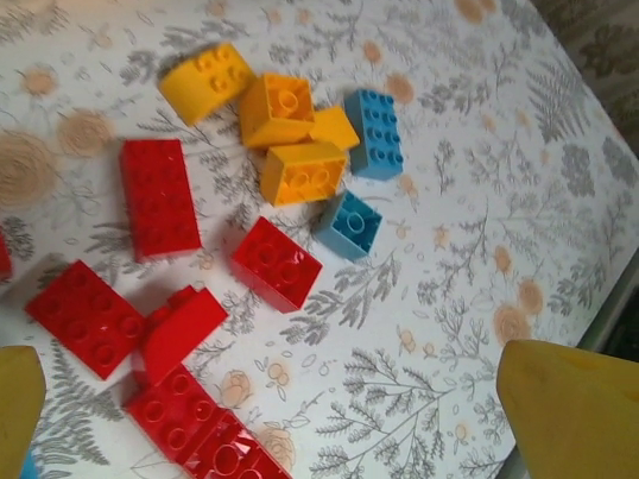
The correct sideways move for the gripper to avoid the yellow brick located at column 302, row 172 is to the left.
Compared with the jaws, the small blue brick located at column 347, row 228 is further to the right in the image.
